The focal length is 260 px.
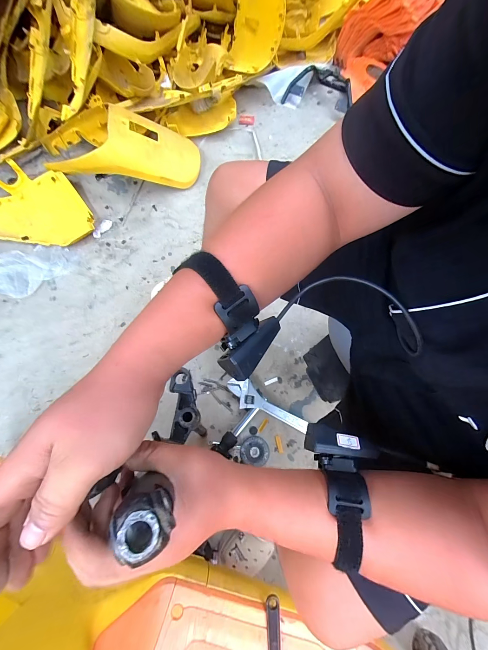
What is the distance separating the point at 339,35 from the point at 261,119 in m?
0.650

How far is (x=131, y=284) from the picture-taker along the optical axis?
954mm

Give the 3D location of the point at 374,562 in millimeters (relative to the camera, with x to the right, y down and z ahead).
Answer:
(109, 199, 215)

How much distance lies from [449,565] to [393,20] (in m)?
1.890

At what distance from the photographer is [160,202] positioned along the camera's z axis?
1044 millimetres

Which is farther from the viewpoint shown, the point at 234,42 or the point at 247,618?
the point at 234,42

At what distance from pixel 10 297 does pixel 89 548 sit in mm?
1097

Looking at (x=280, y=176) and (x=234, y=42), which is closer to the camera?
(x=280, y=176)

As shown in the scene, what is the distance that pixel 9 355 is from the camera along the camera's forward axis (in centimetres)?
88.8

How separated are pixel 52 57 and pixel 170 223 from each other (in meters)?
0.752

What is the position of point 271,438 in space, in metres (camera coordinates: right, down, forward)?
(0.085, 0.348, 0.792)

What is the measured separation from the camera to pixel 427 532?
0.692 feet

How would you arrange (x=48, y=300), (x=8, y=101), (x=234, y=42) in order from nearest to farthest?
(x=48, y=300) → (x=8, y=101) → (x=234, y=42)

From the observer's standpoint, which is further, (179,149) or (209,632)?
(179,149)

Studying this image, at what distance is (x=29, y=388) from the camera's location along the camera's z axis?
84.6 centimetres

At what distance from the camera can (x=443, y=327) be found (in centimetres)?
24.0

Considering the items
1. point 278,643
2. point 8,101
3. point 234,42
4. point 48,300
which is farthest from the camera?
point 234,42

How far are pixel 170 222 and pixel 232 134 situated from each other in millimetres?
516

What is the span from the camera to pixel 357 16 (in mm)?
1197

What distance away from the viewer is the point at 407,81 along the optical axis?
6.83 inches

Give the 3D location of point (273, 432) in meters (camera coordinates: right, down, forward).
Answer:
(0.091, 0.333, 0.797)

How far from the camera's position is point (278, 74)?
1181 mm
